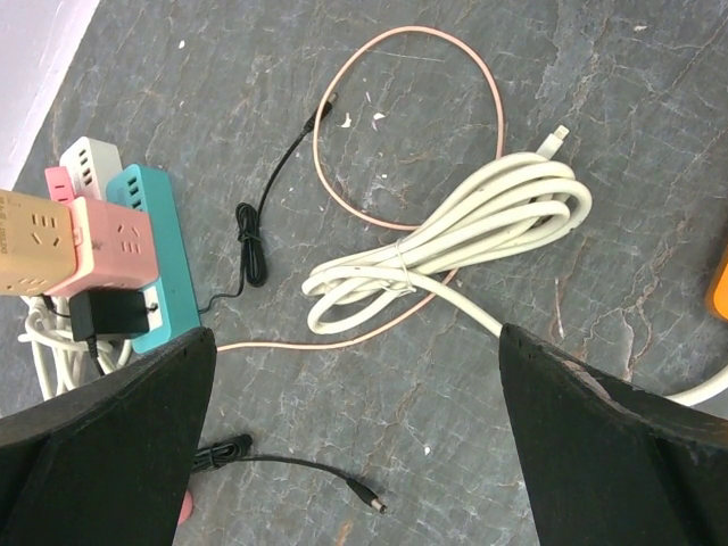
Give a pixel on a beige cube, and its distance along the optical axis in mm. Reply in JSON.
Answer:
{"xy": [2, 240], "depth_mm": 300}

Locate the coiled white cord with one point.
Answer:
(463, 226)

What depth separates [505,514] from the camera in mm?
282

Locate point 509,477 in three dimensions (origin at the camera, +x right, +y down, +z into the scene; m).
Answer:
(0.083, 0.118, 0.282)

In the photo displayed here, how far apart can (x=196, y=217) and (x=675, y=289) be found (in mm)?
350

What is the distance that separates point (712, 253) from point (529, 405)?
18.3cm

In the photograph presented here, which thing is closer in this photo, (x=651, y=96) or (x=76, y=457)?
(x=76, y=457)

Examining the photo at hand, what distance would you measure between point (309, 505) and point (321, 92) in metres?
0.30

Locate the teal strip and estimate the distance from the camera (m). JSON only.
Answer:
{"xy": [160, 245], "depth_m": 0.403}

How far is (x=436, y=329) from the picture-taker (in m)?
0.31

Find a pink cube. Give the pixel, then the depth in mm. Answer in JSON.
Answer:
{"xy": [115, 245], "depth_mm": 360}

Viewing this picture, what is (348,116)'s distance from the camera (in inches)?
13.75

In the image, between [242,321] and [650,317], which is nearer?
[650,317]

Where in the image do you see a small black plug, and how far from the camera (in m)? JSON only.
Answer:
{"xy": [105, 314], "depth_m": 0.366}

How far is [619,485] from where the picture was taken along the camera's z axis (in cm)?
8.0

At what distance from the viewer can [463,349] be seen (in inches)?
11.80

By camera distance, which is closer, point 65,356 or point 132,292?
point 132,292

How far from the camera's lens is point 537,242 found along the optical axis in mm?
274

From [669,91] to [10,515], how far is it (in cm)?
30.6

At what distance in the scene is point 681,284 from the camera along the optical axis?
24.7cm

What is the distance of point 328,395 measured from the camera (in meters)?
0.34

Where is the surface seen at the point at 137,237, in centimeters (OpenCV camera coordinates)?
(-17.8, -2.8, 38.2)
